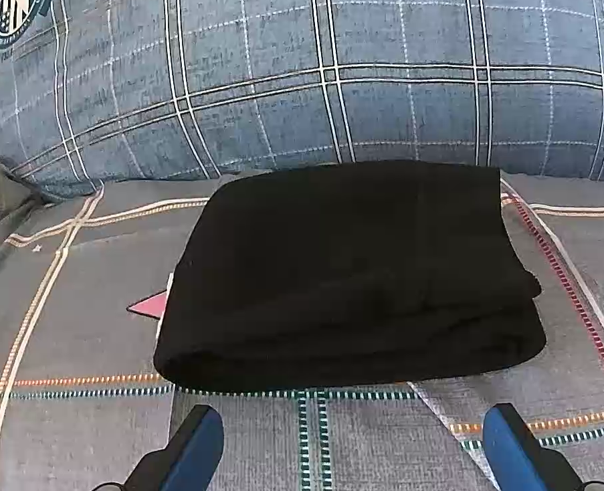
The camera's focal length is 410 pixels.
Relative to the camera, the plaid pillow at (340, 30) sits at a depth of 37.4 centimeters.
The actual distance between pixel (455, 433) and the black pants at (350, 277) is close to 9.3 centimeters.
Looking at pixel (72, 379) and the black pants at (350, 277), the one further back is pixel (72, 379).
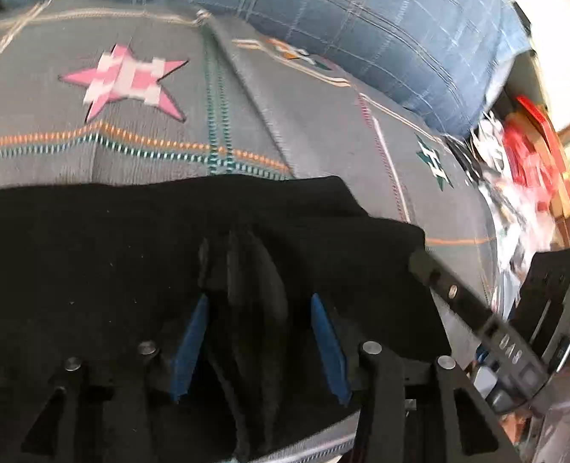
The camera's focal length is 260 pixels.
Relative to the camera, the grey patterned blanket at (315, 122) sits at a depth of 22.5 centimeters.
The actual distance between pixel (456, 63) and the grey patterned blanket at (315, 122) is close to 45.6 centimeters.
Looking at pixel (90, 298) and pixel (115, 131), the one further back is pixel (115, 131).
